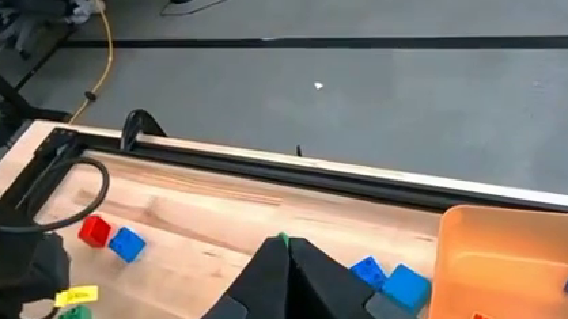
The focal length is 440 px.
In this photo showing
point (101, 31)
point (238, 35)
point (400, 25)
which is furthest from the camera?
point (101, 31)

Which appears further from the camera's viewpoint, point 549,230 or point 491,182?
point 491,182

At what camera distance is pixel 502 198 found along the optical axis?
424 millimetres

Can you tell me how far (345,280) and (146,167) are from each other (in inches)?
23.15

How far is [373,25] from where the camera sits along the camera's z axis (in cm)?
219.1

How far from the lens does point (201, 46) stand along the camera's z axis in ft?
8.297

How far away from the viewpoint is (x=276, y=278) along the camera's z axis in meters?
0.080

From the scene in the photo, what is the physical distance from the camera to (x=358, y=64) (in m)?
2.028

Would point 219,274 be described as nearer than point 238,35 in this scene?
Yes

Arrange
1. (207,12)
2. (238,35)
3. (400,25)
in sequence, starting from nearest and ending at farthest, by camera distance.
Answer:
(400,25), (238,35), (207,12)

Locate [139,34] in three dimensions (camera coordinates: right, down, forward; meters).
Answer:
(-0.948, -0.815, 2.858)

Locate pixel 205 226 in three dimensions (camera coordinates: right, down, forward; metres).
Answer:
(-0.095, 0.080, 0.525)

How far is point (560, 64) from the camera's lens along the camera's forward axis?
1.697m

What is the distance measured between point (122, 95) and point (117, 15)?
105.0 cm

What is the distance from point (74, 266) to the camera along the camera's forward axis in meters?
0.546

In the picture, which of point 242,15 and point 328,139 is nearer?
point 328,139

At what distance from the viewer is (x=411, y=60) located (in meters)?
1.947

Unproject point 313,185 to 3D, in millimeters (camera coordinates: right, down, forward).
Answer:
(32, 30, 510)

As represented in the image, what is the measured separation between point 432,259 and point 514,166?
3.957 feet

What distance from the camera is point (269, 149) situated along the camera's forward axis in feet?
6.014

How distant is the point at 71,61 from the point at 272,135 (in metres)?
1.799

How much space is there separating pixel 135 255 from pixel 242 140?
55.53 inches

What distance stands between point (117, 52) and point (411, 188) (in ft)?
8.940
